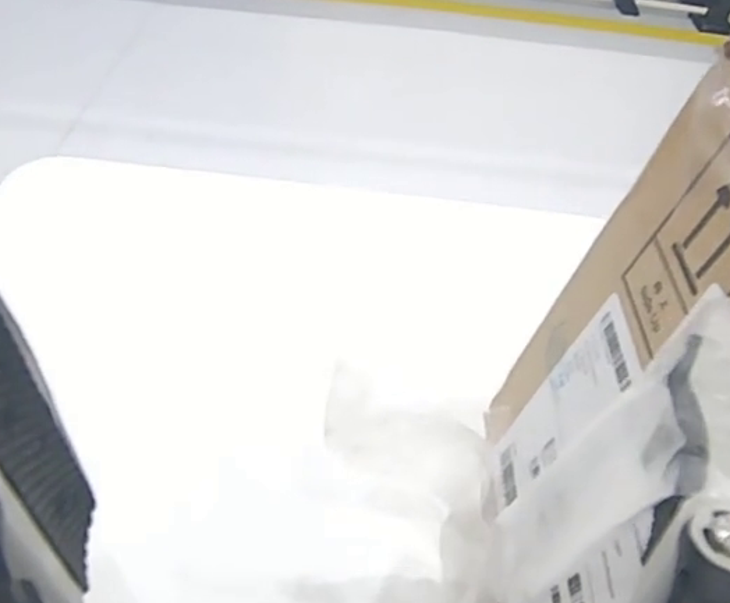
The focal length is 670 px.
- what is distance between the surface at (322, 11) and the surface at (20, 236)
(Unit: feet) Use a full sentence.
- From the surface at (322, 11) to the surface at (20, 236) it is 6.2 feet.
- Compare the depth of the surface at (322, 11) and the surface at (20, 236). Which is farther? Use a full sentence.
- Between the surface at (322, 11) and the surface at (20, 236), the one lying at greater depth is the surface at (322, 11).
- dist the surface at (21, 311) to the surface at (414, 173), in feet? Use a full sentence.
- The estimated distance from the surface at (414, 173) to the surface at (21, 311) is 4.2 feet.
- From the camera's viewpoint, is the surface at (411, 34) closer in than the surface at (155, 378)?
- no
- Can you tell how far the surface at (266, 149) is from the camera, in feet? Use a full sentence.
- The camera sees the surface at (266, 149) at a depth of 5.2 feet.
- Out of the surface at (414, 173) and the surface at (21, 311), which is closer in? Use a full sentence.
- Depth-wise, of the surface at (414, 173) and the surface at (21, 311), the nearer is the surface at (21, 311).
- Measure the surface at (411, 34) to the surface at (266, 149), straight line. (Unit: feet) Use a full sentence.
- Going straight from the surface at (411, 34) to the surface at (266, 149) covers 2.4 feet.
